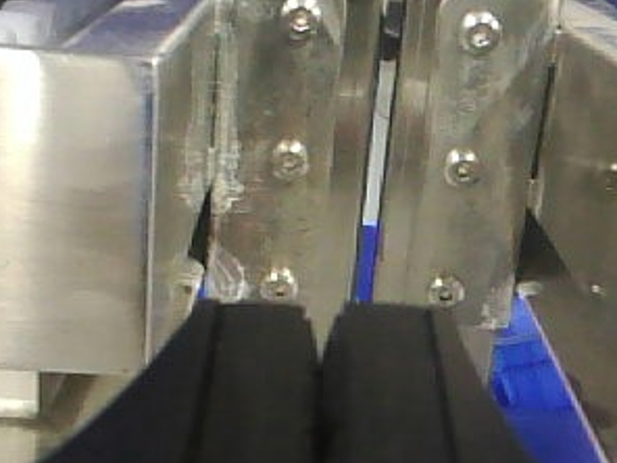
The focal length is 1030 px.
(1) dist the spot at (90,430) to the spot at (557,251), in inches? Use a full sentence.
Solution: A straight line from the spot at (90,430) to the spot at (557,251) would be 10.0 inches long.
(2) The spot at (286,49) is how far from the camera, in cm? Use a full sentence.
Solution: The spot at (286,49) appears at a camera distance of 32.7 centimeters.
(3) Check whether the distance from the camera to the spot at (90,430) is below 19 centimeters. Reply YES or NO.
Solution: YES
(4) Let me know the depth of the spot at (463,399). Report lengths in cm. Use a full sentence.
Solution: From the viewpoint of this photo, the spot at (463,399) is 10.1 centimeters away.
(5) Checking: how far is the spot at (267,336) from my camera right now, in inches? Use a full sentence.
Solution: The distance from the camera to the spot at (267,336) is 4.4 inches.
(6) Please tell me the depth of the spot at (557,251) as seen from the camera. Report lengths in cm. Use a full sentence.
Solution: The camera sees the spot at (557,251) at a depth of 32.5 centimeters.
